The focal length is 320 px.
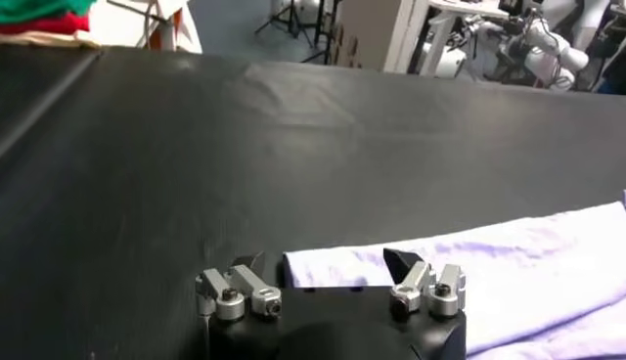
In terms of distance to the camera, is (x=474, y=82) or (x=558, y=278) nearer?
(x=558, y=278)

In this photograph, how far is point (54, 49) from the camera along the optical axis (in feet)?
1.476

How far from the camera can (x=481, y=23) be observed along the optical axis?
205.1 centimetres

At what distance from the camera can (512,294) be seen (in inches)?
9.40

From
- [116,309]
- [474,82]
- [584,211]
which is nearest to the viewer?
[116,309]

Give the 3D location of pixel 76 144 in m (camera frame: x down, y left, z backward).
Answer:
(-0.036, 0.231, -0.311)

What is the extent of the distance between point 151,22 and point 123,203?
511 millimetres

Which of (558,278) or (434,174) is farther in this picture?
(434,174)

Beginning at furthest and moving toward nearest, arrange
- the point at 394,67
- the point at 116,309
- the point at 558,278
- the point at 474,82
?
1. the point at 394,67
2. the point at 474,82
3. the point at 558,278
4. the point at 116,309

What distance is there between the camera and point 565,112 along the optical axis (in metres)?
0.578

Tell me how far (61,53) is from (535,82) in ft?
7.712

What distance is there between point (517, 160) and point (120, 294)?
463mm

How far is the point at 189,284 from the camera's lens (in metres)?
0.221

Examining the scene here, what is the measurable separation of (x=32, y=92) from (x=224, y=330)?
1.291 ft

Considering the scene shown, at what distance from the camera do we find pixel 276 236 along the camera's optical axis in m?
0.266

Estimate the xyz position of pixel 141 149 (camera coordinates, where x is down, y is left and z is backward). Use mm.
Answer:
(-32, 173, -321)

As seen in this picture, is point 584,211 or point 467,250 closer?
point 467,250

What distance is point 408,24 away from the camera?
3.994ft

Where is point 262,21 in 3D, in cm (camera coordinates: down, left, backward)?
(-168.1, 53.4, -336.9)

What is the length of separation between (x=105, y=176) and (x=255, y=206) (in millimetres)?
137

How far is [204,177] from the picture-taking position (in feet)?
0.999

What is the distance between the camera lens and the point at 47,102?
35.5 cm
